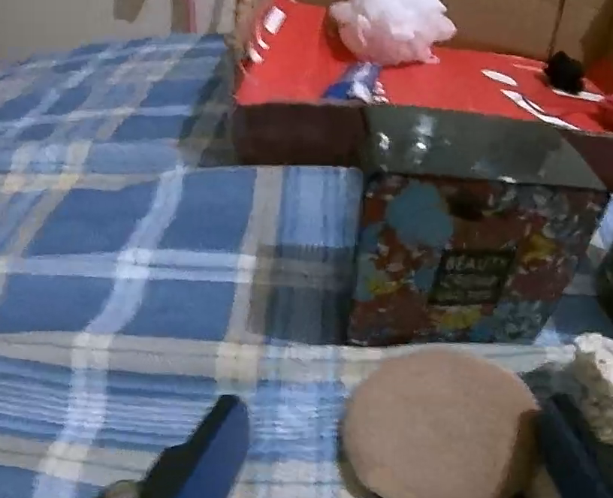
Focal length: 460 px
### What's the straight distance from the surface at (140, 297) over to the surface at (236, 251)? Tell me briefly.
1.6 in

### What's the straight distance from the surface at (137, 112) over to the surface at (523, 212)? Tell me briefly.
9.9 in

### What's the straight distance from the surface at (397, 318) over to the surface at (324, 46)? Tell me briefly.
11.5 in

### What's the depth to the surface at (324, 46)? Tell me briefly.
Roughly 14.0 in from the viewpoint.

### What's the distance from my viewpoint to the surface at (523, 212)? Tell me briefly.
Somewhere near 4.2 in.

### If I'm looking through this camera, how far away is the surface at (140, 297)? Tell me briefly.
6.2 in, roughly.

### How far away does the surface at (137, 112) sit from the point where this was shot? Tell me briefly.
It's 10.9 in away.

